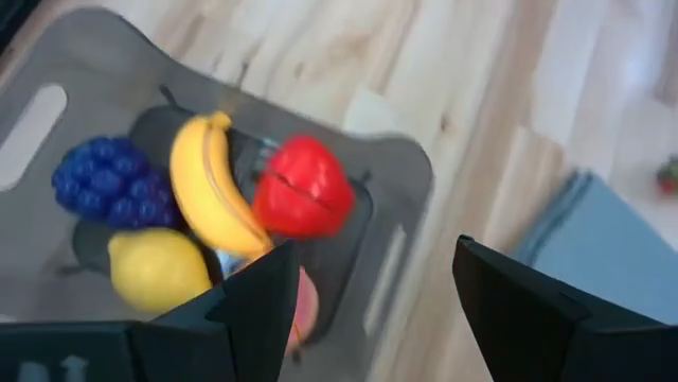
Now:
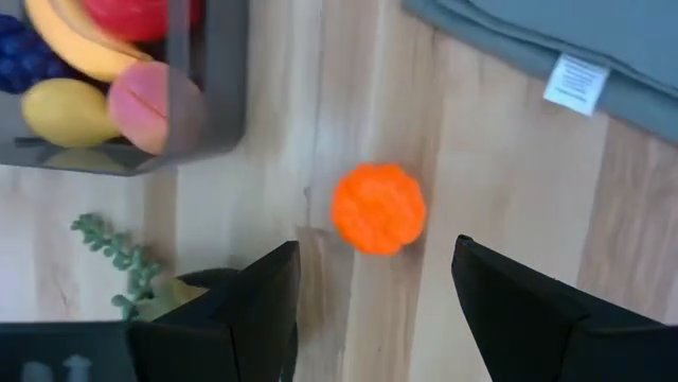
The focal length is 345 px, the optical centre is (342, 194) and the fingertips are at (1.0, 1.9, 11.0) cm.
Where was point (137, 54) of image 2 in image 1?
[266, 241]
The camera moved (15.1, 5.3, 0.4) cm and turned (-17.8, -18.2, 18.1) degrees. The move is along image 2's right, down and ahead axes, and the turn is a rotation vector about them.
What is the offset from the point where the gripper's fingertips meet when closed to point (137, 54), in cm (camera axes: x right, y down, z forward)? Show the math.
Same point in image 1: (266, 241)
Lens distortion: small
Without the rotation = (266, 241) rotated by (17.8, 18.2, -18.1) degrees = (377, 138)
Shift in x = 377 − 137 = 240 px
Pixels from centre = 377 − 342 = 35 px
Depth = (focal length × move right − pixels from centre × move ahead) ÷ shift = (345 × 15.1 − 35 × 0.4) ÷ 240 = (5209.5 − 14) ÷ 240 = 5195.5 ÷ 240 = 21.6 cm
Right of the camera ≈ -13.0 cm
Down from the camera ≈ -8.9 cm
Offset = (right, down, depth) − fingertips = (-13.0, -8.9, 21.6) − (1.0, 1.9, 11.0) = (-14.0, -10.8, 10.6) cm
Is that point where the fingertips would close? no
